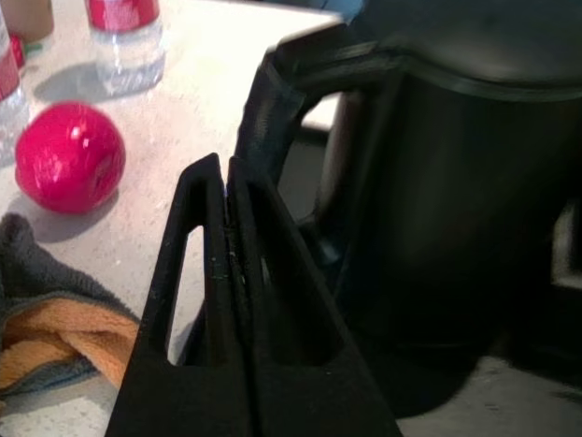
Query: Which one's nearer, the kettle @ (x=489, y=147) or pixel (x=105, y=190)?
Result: It's the kettle @ (x=489, y=147).
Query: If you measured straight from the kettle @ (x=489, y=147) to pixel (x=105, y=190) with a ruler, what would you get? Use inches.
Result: Straight line: 10.0 inches.
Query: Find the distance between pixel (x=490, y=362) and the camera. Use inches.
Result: I'd say 15.0 inches.
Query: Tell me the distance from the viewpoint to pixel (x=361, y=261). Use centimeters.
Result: Roughly 35.1 centimeters from the viewpoint.
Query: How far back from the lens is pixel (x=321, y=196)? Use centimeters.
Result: Looks like 35.5 centimeters.
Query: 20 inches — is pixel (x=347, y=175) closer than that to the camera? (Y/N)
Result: Y.
